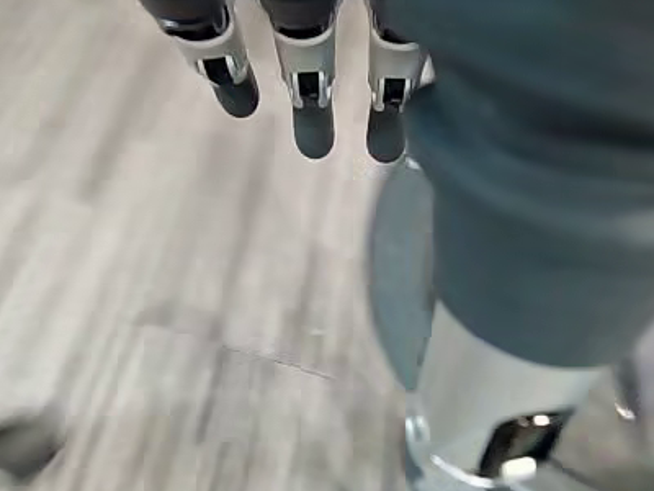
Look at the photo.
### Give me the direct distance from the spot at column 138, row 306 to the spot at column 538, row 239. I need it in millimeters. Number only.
583

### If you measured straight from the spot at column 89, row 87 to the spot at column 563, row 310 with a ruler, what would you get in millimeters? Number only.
701

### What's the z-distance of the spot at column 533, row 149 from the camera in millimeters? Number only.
70

